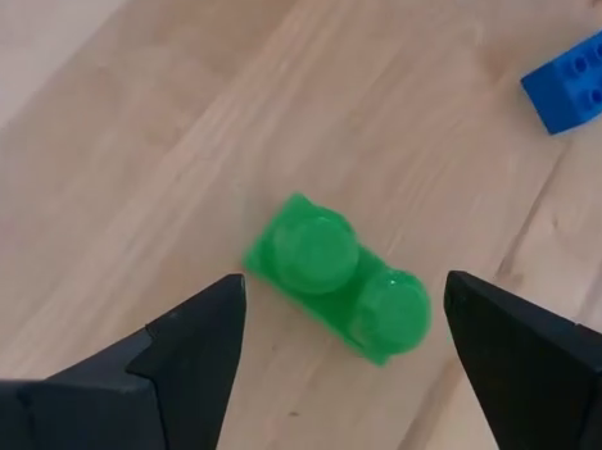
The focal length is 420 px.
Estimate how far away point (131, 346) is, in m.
0.066
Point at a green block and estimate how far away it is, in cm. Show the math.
Position in the image: (363, 296)
Opposite edges: (318, 317), (368, 251)
Span in pixels = √((368 − 318)² + (317 − 251)²) = 83 px
Actual span ≈ 2.8 cm
Distance from the camera = focal length × actual span ÷ span in pixels = 420 × 2.8 ÷ 83 = 14.2 cm
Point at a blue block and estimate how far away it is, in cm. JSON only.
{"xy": [580, 83], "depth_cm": 18.3}
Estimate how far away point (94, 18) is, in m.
0.148
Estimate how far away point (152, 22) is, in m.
0.154
